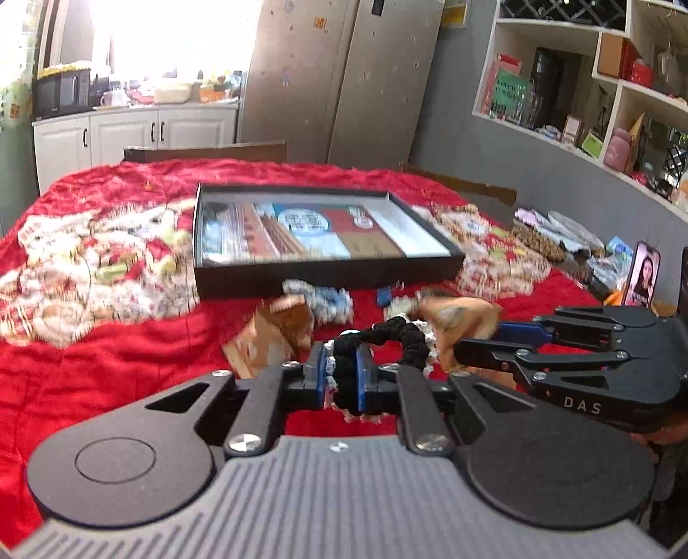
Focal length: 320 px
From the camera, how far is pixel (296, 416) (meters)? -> 0.206 m
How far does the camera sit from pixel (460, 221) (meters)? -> 0.596 m
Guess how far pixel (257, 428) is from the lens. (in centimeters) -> 6.5 cm
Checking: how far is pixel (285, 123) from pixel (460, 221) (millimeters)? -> 1092 mm
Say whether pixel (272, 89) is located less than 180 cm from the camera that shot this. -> Yes
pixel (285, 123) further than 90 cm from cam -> Yes
